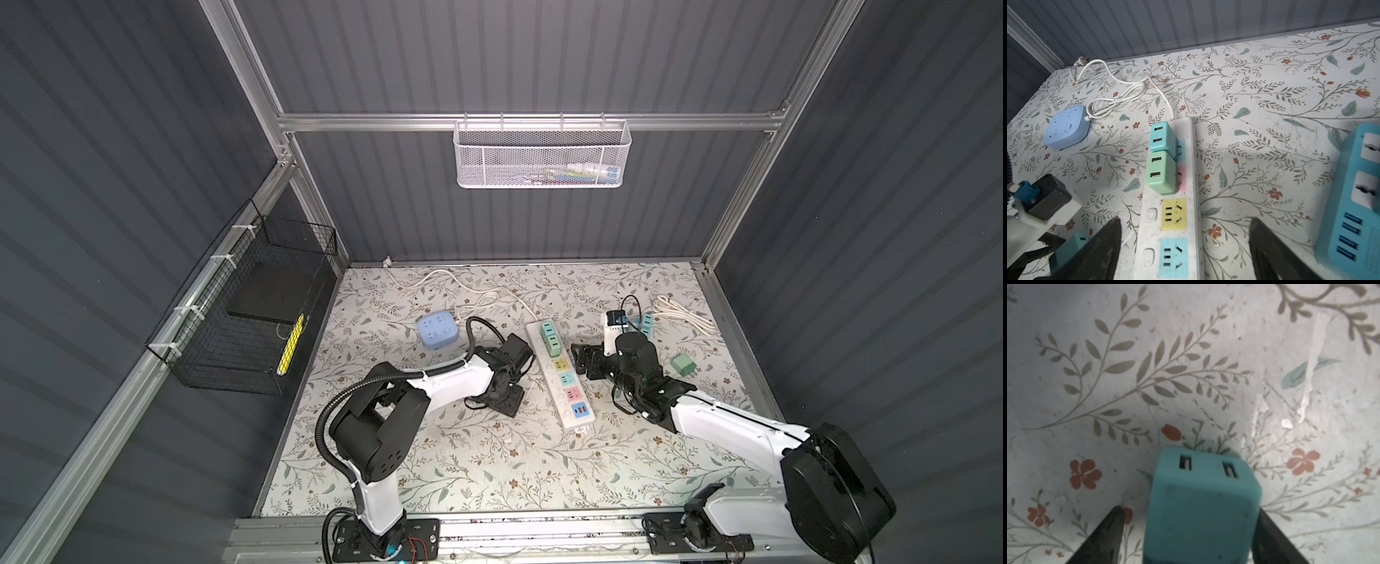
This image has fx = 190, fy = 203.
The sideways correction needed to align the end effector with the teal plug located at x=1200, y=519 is 0.6cm right.
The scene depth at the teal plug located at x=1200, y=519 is 6.9cm.
